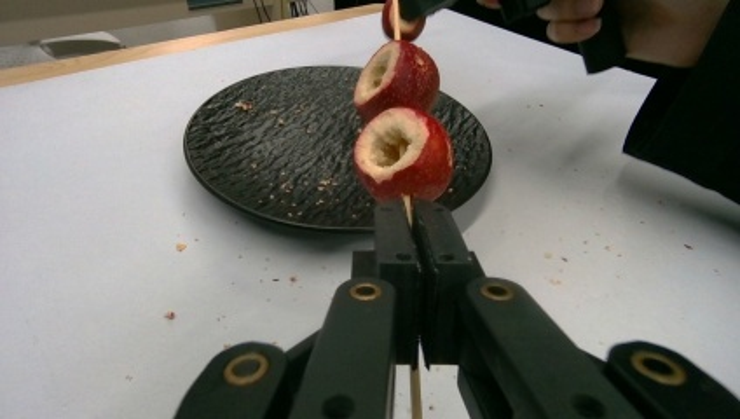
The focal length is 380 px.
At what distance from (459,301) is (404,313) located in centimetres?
1.2

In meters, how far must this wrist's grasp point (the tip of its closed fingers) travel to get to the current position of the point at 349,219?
0.09

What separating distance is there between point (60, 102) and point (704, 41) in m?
0.45

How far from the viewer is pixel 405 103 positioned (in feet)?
0.40

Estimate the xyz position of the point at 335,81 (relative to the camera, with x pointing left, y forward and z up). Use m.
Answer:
(0.030, 0.332, 0.113)

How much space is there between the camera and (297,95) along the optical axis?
315mm

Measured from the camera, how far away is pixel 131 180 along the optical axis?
0.24 meters

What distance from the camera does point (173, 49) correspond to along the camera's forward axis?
43.2 centimetres

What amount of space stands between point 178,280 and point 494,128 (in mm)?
272

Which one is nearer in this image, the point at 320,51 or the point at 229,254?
the point at 229,254

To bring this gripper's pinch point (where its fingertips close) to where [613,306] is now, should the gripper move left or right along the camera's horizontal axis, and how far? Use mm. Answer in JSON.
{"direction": "right", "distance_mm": 119}

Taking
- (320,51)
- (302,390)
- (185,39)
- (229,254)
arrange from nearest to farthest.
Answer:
(302,390) < (229,254) < (320,51) < (185,39)

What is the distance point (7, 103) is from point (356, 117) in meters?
0.27

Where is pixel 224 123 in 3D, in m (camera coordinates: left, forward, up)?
(0.103, 0.267, 0.061)

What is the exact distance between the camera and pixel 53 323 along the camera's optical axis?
165 mm

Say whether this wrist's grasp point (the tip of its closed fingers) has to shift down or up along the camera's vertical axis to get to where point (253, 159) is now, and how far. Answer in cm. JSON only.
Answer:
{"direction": "up", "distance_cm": 4.0}

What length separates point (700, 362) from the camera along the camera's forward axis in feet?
0.59

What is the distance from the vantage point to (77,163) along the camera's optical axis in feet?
0.81

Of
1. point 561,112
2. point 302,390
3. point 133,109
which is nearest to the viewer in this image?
point 302,390

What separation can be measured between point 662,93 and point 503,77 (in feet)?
0.59

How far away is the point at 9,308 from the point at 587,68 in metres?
0.35

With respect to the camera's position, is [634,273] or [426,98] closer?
[426,98]

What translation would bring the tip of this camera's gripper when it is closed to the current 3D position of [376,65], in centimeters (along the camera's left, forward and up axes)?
(0.8, 2.3, 5.9)

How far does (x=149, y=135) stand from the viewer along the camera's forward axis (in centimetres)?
27.9

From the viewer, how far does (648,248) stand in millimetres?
234

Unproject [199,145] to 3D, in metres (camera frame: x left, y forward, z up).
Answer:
(0.107, 0.238, 0.040)
